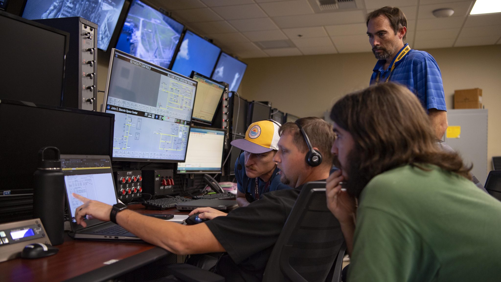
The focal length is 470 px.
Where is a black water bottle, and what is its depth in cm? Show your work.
Pixel: (50, 194)
Opposite edges: (46, 147), (53, 245)
Size in pixels = √((53 − 46)² + (245 − 147)²) = 98 px
Physical size ≈ 28.6 cm
Distance = focal length × physical size ÷ size in pixels = 470 × 28.6 ÷ 98 = 137.2 cm
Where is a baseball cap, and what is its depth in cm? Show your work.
Pixel: (259, 138)
Opposite edges: (236, 147), (279, 128)
Size in pixels = √((279 − 236)² + (147 − 128)²) = 47 px
Physical size ≈ 21.1 cm
Distance = focal length × physical size ÷ size in pixels = 470 × 21.1 ÷ 47 = 211.0 cm
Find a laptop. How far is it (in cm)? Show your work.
Pixel: (92, 189)
Opposite edges: (78, 154), (107, 240)
Size in pixels = √((107 − 78)² + (240 − 154)²) = 91 px
Physical size ≈ 30.1 cm
Distance = focal length × physical size ÷ size in pixels = 470 × 30.1 ÷ 91 = 155.5 cm
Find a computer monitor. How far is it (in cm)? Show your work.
Pixel: (148, 110)
Opposite edges: (123, 52), (167, 161)
Size in pixels = √((167 − 123)² + (161 − 52)²) = 118 px
Physical size ≈ 53.5 cm
Distance = focal length × physical size ÷ size in pixels = 470 × 53.5 ÷ 118 = 213.1 cm
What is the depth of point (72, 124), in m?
1.69
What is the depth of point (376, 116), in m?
1.12
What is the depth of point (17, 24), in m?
1.62
